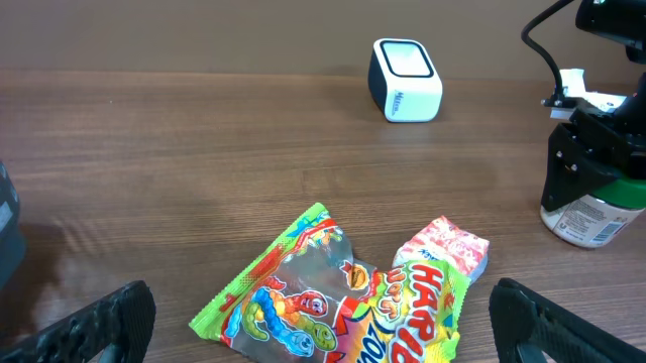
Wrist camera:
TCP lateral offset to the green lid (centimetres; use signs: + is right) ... +25.8
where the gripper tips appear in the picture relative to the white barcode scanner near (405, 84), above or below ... below
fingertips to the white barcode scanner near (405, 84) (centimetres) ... 42.6
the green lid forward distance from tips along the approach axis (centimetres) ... 17.8
